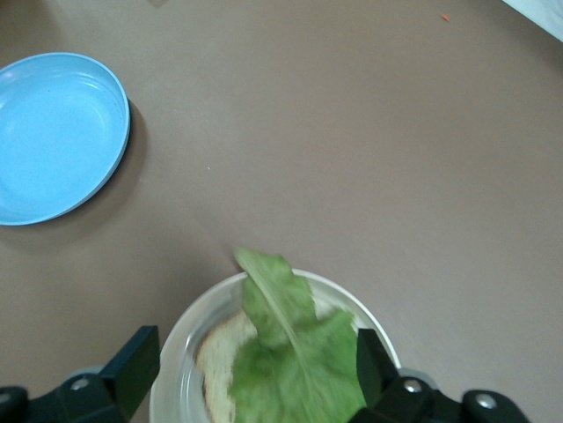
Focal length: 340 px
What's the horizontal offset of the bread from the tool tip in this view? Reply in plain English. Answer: Probably 4.1 cm left.
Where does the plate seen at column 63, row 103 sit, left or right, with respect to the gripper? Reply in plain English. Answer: Left, that's it.
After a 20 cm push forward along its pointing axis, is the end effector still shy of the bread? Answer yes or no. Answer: no
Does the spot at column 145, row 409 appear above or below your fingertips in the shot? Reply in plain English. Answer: In the shot, the spot at column 145, row 409 is below the fingertips.
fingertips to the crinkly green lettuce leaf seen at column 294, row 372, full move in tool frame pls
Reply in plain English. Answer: 2.0 cm right, 7.1 cm down and 8.4 cm forward, relative to the hand.
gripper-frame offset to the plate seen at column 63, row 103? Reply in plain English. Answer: In the end effector's own frame, reaching the plate seen at column 63, row 103 takes a move of 23.5 cm left, 15.7 cm up and 23.9 cm forward.
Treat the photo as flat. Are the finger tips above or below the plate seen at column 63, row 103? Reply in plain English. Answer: The finger tips appear below the plate seen at column 63, row 103 in the photo.
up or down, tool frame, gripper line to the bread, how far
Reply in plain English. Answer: Approximately 6.6 cm down.
